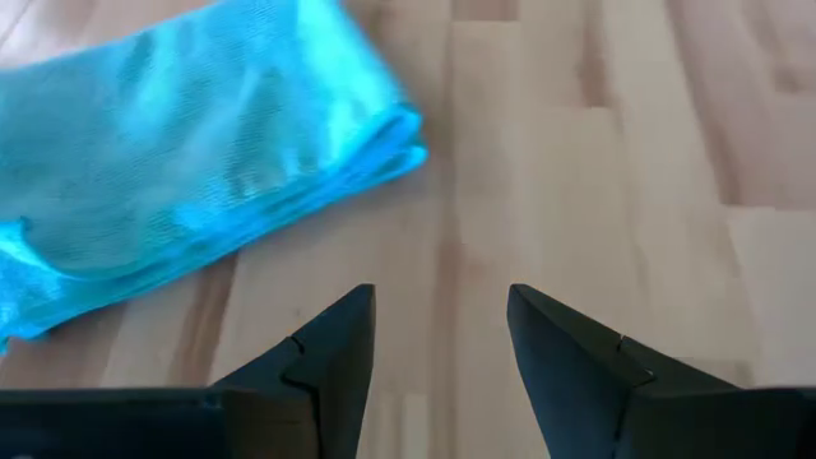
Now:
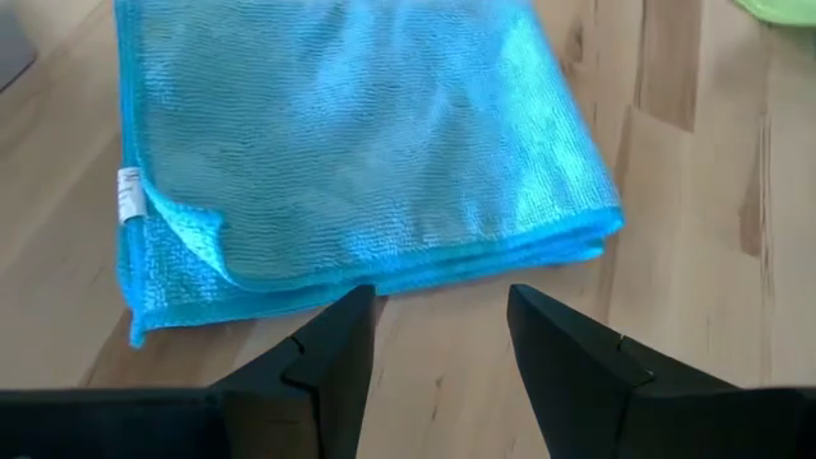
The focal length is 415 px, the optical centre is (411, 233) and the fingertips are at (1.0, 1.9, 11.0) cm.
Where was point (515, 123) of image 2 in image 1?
[319, 71]
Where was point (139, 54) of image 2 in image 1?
out of view
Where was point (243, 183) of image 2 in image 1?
[84, 203]
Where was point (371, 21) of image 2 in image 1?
[174, 36]
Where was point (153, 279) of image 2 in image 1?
[7, 297]
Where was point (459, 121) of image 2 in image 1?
[270, 89]
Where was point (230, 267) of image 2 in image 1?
[62, 265]
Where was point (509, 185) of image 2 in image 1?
[321, 124]
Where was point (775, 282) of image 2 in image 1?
[633, 126]
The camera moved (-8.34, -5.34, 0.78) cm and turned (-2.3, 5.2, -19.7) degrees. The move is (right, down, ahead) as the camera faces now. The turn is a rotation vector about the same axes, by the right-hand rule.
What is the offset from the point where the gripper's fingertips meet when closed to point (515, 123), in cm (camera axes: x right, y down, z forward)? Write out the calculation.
In image 1: (319, 71)
Lens distortion: small
Corrected for the turn = (319, 71) rotated by (2.3, -5.2, 19.7) degrees = (343, 20)
Parallax in x = 343 - 515 = -172 px
Pixels from centre = 343 - 411 = -68 px
Depth = (focal length * move right - pixels from centre * move ahead) / parallax = (415 * (-8.34) - (-68) * 0.78) / (-172) = (-3461.1 - (-53.04)) / (-172) = -3408.06 / (-172) = 19.8 cm
Right of the camera = (x - centre x) * depth / focal length = (515 - 411) * 19.8 / 415 = 5.0 cm
Down from the camera = (y - centre y) * depth / focal length = (123 - 233) * 19.8 / 415 = -5.2 cm
Offset = (right, down, depth) - fingertips = (5.0, -5.2, 19.8) - (1.0, 1.9, 11.0) = (4.0, -7.1, 8.8) cm
Between the fingers? no
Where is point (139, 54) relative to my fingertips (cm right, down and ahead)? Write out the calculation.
In image 1: out of view, so can't triangulate
Depth by eye ~ 16.7 cm
Right of the camera ~ -11.1 cm
Down from the camera ~ -7.3 cm
Offset = (right, down, depth) - fingertips = (-11.1, -7.3, 16.7) - (1.0, 1.9, 11.0) = (-12.1, -9.2, 5.7) cm
Between the fingers? no
